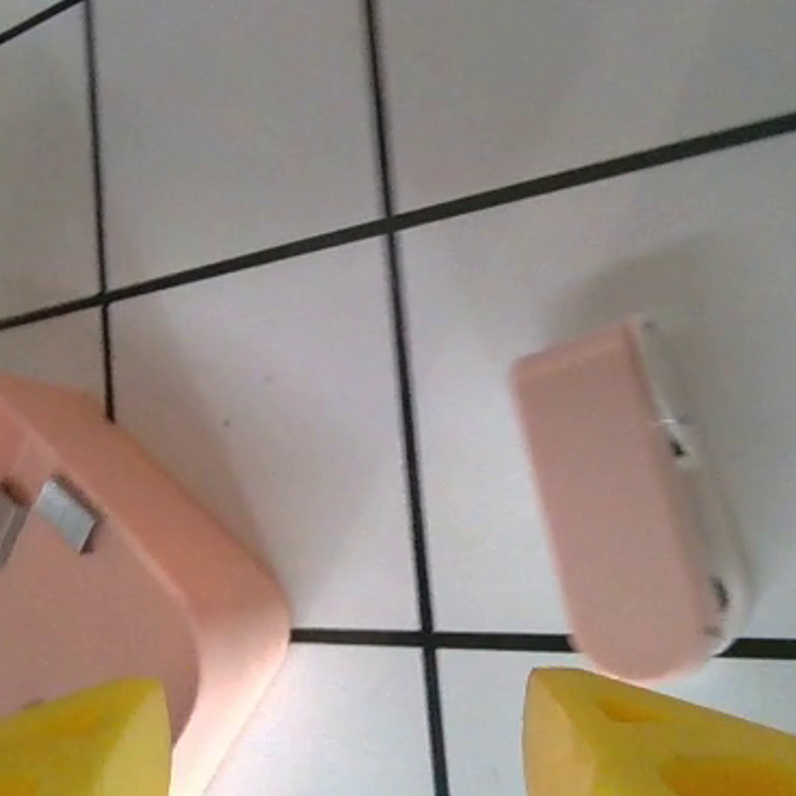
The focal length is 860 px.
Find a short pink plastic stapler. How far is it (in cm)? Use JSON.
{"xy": [617, 500], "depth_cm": 14.4}
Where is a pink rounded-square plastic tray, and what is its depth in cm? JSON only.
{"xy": [226, 632], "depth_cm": 18.9}
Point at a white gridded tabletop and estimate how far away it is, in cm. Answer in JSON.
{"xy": [604, 72], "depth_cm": 18.3}
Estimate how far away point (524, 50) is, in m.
0.193
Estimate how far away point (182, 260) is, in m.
0.246
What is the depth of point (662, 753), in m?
0.070
